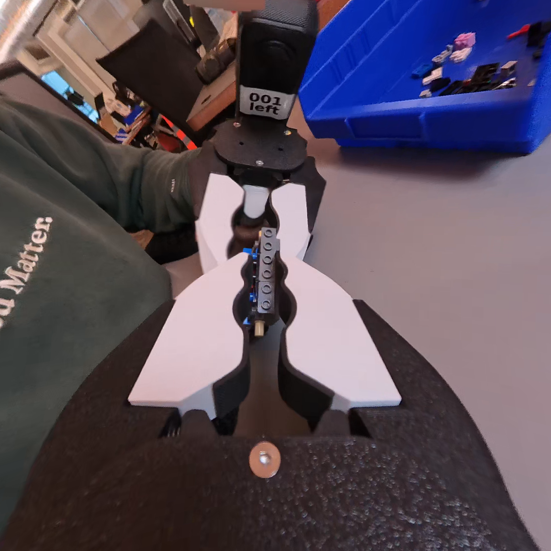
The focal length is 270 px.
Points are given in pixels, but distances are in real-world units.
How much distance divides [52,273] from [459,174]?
34.9 centimetres

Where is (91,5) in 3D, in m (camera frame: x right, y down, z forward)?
(-3.261, -4.775, 4.514)

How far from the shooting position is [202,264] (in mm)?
170

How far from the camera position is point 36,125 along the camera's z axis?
300 millimetres

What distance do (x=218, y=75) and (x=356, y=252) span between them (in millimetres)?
926

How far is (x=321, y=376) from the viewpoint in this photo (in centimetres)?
7.0

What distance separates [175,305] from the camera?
91mm

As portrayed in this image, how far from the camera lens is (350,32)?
0.931 ft

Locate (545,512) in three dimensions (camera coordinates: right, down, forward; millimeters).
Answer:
(98, 86, 103)

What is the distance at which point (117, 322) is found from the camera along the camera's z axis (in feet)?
0.853

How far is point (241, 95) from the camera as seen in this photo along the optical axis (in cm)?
19.2

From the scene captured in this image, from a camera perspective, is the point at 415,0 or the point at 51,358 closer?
the point at 51,358

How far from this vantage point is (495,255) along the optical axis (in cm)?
16.2

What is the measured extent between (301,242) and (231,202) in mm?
56

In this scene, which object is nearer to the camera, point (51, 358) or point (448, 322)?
point (448, 322)

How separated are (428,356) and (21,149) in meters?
0.404

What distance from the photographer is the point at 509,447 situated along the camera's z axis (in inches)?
4.59

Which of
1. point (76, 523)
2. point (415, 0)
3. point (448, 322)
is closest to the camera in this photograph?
point (76, 523)

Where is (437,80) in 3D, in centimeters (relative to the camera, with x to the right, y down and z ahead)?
(16.3, -19.7, 27.4)

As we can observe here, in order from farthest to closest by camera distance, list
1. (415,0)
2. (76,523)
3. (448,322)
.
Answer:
(415,0) → (448,322) → (76,523)

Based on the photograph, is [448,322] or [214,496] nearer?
[214,496]

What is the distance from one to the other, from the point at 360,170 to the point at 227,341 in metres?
0.256
